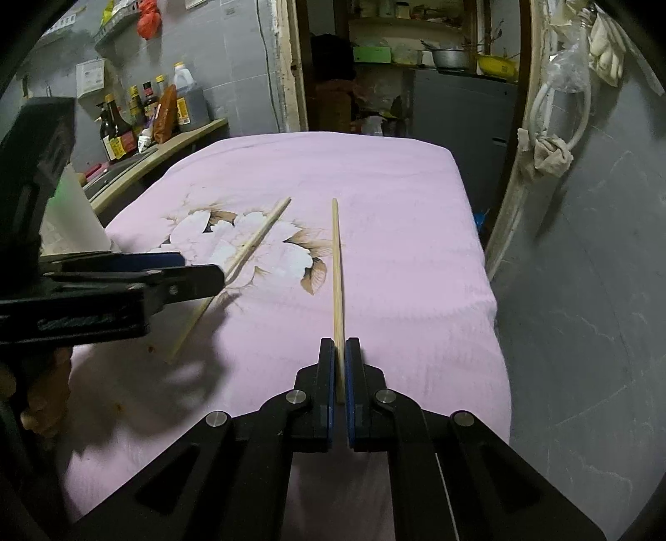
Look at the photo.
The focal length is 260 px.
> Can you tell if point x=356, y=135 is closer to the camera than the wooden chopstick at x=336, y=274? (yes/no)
no
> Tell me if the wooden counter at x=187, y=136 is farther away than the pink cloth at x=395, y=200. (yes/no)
yes
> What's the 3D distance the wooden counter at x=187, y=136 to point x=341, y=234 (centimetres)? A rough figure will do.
67
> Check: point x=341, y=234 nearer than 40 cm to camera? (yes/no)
yes
